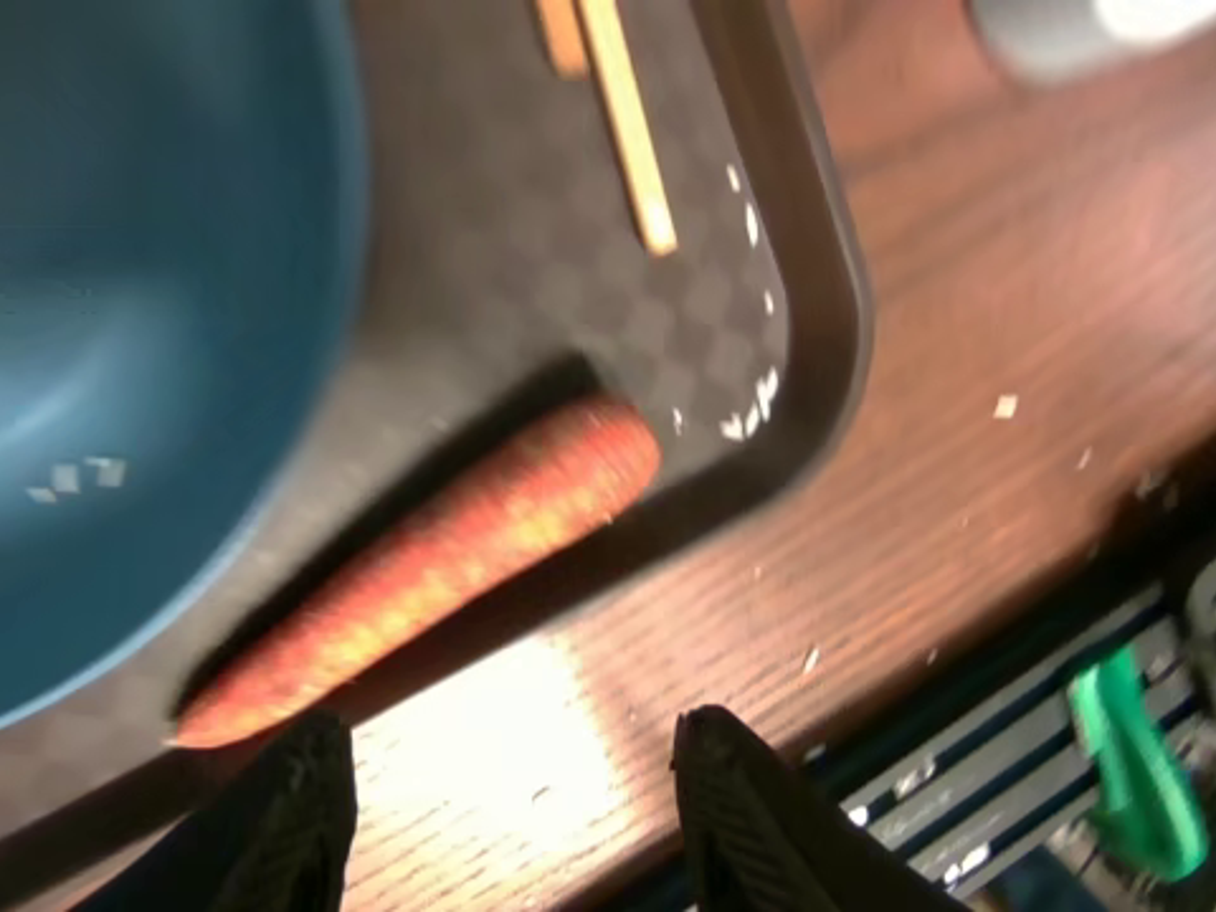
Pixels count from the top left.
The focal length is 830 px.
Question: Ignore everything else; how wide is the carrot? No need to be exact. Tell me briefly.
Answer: Best guess: 23 millimeters.

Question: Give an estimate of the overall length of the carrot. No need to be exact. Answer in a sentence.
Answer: My estimate is 126 millimeters.

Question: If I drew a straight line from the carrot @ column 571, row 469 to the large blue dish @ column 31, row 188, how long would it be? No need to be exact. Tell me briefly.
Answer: 125 millimeters or so.

